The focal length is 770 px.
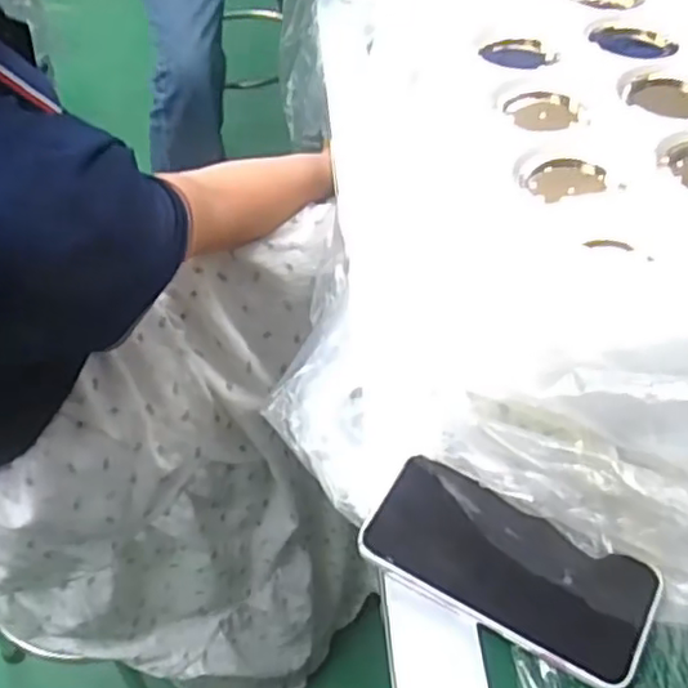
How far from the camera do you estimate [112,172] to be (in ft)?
1.431

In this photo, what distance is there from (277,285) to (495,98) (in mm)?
249

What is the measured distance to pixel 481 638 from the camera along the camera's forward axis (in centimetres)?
42.5

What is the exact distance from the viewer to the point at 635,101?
61.6 cm

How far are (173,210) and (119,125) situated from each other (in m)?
1.810

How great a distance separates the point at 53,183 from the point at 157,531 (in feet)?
1.391

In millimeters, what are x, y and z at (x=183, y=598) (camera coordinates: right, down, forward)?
(-174, 276, 830)

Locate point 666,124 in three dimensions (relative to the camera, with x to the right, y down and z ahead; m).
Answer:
(0.239, -0.163, 0.585)

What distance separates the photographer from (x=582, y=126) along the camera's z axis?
1.914 ft

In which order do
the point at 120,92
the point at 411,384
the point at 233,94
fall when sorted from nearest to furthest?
1. the point at 411,384
2. the point at 233,94
3. the point at 120,92

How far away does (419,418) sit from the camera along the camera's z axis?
51.0 centimetres

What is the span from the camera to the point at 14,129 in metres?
0.396

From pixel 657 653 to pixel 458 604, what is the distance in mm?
111

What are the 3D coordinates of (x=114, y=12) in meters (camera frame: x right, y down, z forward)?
(-0.644, -0.928, 2.171)

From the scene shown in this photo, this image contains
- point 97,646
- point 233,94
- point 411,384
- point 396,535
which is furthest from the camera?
point 233,94

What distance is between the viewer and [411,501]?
0.474 m

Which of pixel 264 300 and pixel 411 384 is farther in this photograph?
pixel 264 300

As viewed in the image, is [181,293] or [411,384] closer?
[411,384]

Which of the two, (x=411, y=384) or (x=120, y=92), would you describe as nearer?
(x=411, y=384)

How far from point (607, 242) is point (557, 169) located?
0.277 feet

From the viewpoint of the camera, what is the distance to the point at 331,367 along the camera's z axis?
545 mm

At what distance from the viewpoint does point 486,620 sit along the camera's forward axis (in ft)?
1.404

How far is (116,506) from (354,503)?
11.69 inches
